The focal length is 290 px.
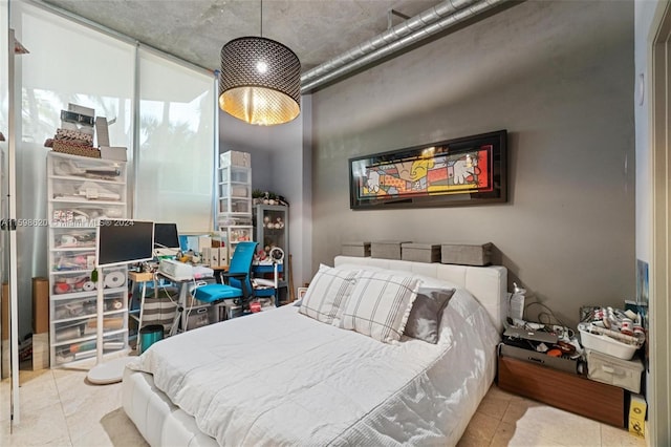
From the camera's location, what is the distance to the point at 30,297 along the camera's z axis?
2797 mm

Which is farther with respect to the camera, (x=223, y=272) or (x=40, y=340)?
(x=223, y=272)

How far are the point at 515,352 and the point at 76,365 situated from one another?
12.0 ft

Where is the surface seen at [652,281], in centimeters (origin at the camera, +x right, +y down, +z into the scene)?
(159, 29, 147)

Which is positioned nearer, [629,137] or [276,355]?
[276,355]

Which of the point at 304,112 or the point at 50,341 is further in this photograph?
the point at 304,112

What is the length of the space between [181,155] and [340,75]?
229 centimetres

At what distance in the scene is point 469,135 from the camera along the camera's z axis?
2660mm

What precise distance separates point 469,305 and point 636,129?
5.25 ft

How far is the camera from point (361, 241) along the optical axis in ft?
11.2

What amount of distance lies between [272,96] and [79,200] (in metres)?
2.25

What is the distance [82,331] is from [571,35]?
4.87m

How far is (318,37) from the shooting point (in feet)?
10.5

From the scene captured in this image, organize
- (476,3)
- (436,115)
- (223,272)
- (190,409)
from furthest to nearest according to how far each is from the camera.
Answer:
1. (223,272)
2. (436,115)
3. (476,3)
4. (190,409)

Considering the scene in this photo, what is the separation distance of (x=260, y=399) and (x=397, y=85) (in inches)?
124

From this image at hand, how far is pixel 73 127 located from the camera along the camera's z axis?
2791 millimetres

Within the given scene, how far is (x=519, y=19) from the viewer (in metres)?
2.44

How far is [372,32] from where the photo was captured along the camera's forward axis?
3117 millimetres

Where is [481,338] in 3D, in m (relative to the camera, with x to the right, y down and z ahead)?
(1.04, 0.82, 2.09)

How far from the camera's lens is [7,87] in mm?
1897

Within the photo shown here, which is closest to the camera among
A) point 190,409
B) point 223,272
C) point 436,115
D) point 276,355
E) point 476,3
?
point 190,409

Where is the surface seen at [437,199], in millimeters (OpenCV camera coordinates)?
(987, -228, 2838)

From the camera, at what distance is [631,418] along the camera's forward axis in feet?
5.56
